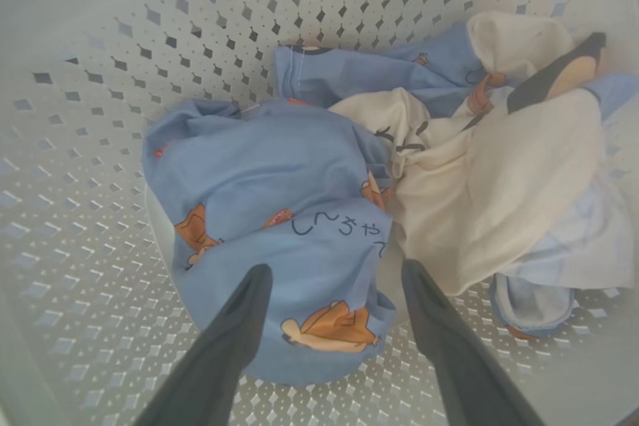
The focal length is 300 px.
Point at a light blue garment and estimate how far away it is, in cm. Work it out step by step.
Position in the image: (325, 75)
Opposite edges: (278, 92), (481, 66)
Size in pixels = √((481 − 278)² + (92 − 66)²) = 205 px
True size ≈ 12.1 cm
Depth = focal length × true size / size in pixels = 300 × 12.1 / 205 = 17.7 cm
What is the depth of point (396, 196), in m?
0.196
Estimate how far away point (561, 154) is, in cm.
12.2
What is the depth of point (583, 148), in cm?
12.1
